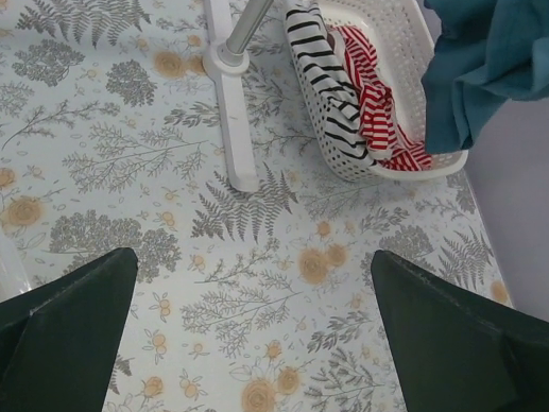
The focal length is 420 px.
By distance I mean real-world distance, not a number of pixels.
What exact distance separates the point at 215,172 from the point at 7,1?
297 mm

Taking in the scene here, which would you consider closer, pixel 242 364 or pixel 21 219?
pixel 21 219

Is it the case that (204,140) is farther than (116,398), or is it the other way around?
(204,140)

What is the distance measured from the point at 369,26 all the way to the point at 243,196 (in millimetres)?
420

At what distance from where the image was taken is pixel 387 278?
0.137 metres

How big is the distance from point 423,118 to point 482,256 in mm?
251

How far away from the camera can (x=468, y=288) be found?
2.183 ft

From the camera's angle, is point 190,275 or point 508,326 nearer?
point 508,326

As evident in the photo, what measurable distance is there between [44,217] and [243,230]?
0.217m

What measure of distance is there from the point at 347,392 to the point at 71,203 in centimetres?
38.4

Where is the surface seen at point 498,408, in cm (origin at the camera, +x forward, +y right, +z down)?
(7.5, 4.0, 3.6)

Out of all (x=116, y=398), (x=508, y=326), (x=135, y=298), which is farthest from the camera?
(x=135, y=298)

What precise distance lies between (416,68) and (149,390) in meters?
0.608

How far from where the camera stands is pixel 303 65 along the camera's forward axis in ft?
1.673

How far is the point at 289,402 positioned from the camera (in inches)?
18.28

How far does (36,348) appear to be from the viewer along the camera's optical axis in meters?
0.082

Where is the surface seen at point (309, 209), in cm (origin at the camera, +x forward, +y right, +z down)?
(56.0, 4.6, 0.5)

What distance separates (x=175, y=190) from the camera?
476 millimetres

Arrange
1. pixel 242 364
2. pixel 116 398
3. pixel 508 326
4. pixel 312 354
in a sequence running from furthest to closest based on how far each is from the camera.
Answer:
pixel 312 354 > pixel 242 364 > pixel 116 398 > pixel 508 326

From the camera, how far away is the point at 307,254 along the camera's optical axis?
53.6 cm

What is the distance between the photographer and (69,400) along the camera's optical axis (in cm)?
9.7

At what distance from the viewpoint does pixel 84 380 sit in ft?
0.344

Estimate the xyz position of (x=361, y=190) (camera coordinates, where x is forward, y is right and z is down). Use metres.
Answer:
(0.616, 0.127, -0.022)
